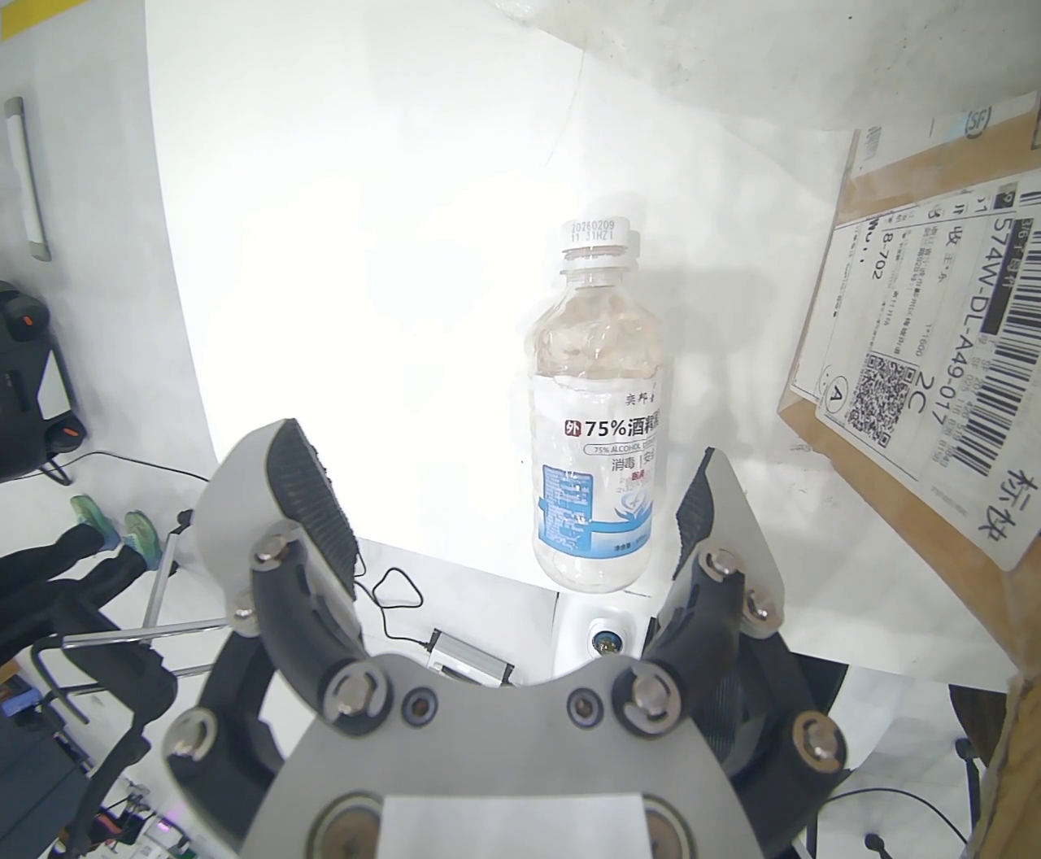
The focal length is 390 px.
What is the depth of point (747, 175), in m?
0.168
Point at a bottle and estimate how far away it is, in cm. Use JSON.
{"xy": [594, 353], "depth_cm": 15.7}
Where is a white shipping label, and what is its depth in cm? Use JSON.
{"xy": [930, 380], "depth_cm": 10.1}
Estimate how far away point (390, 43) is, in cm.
18.3
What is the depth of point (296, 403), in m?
0.289
